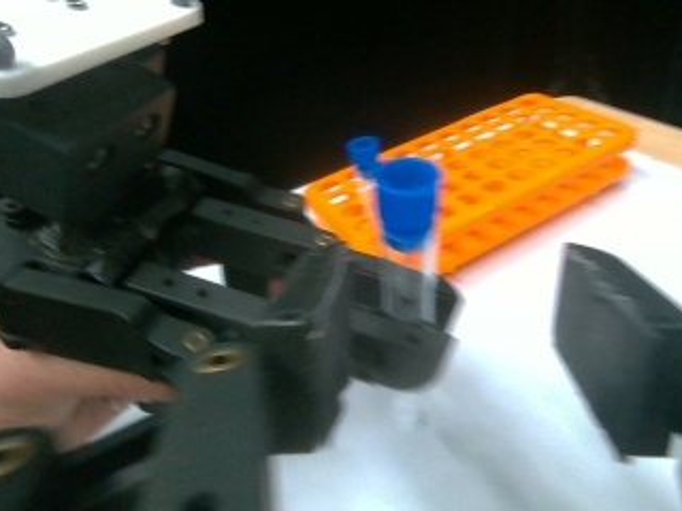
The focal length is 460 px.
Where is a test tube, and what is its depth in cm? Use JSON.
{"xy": [408, 175], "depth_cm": 11.8}
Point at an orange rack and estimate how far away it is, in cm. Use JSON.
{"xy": [527, 156], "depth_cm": 34.9}
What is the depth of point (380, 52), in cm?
106.1
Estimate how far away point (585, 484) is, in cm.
21.0
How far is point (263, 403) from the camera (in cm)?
6.0
